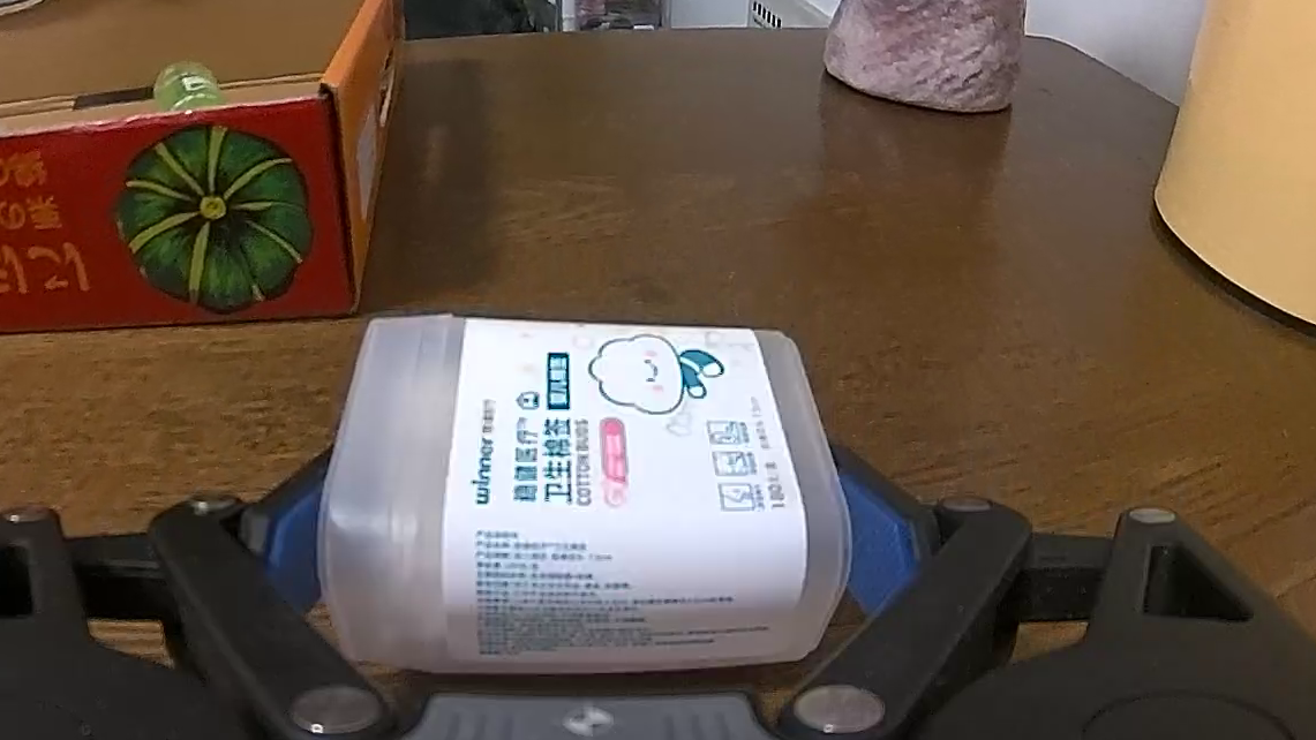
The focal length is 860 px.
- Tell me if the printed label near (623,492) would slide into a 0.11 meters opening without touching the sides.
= Yes
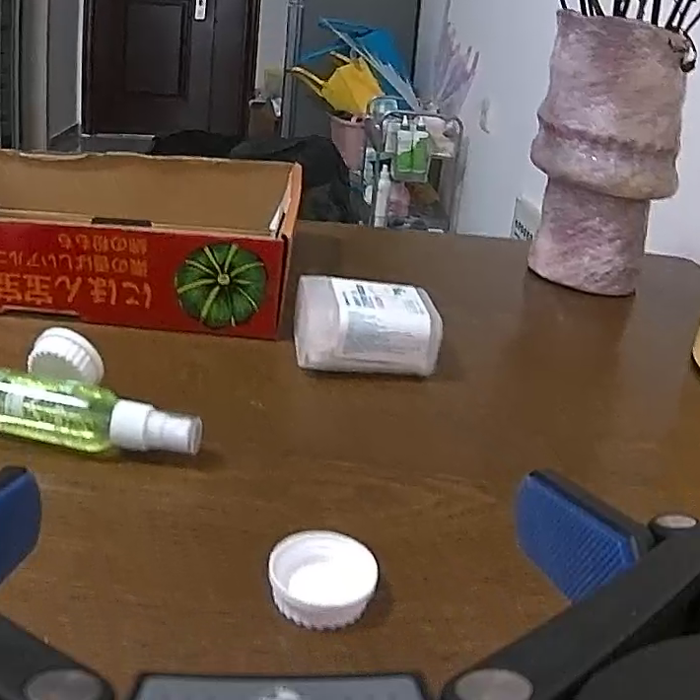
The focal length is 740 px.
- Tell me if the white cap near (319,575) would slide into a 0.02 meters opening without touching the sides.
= No
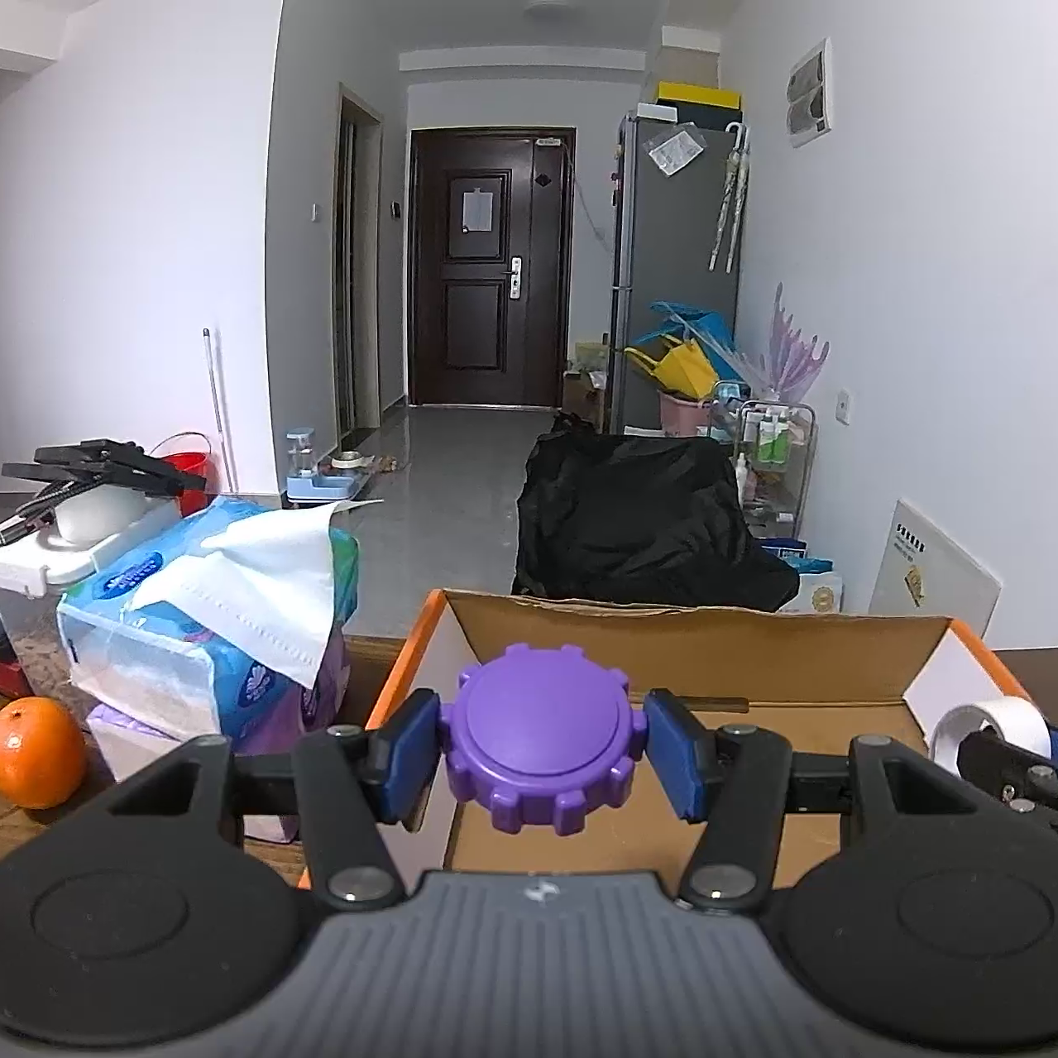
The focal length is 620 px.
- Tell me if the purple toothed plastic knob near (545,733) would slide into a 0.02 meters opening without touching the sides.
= No
